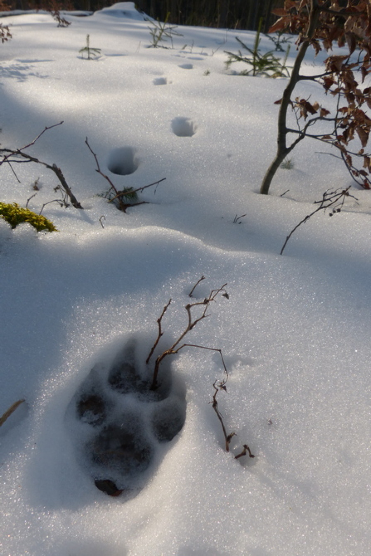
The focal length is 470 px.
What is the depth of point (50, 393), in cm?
29.2
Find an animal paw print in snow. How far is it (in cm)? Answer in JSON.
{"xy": [126, 420], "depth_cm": 31.1}
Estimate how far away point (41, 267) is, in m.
0.354
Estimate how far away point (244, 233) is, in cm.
45.5
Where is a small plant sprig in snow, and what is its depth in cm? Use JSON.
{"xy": [177, 349], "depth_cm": 31.5}
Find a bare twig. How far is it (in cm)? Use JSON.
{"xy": [186, 329], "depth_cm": 31.5}
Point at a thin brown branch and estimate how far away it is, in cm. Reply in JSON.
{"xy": [159, 333], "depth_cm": 31.6}
